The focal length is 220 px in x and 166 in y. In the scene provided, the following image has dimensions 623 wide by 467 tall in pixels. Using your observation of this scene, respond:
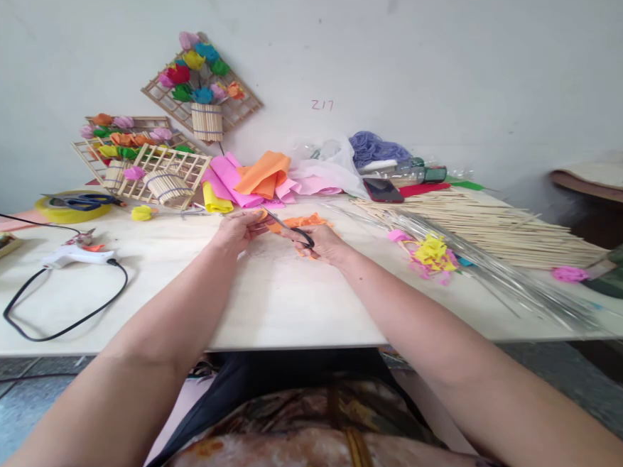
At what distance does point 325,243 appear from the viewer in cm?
33.6

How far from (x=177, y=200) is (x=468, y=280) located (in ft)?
2.009

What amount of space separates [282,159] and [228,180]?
6.92 inches

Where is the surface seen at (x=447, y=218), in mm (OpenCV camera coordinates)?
(291, -45, 534)

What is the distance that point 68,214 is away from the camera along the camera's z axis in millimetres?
424

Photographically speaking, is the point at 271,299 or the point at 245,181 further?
the point at 245,181

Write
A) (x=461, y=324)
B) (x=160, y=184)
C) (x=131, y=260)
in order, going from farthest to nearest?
1. (x=160, y=184)
2. (x=131, y=260)
3. (x=461, y=324)

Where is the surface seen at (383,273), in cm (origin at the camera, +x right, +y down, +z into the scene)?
(9.0, 6.9, 30.6)

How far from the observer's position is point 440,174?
0.667 meters

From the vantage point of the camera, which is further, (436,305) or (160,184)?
(160,184)

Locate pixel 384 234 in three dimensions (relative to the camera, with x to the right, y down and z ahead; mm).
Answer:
(148, 3, 490)

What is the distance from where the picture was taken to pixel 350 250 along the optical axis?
12.98 inches

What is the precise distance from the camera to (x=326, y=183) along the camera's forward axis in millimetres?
612

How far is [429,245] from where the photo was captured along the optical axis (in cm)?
39.9

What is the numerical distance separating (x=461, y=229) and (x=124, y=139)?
2.711ft

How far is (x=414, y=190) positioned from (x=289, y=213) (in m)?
0.366

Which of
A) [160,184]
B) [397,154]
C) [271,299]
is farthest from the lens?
[397,154]

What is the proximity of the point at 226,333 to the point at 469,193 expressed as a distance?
0.765m

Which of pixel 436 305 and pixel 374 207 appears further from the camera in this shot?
pixel 374 207

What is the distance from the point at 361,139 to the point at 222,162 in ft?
1.344

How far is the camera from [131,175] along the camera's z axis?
18.13 inches

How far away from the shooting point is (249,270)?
0.355 m

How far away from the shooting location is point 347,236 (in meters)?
0.469
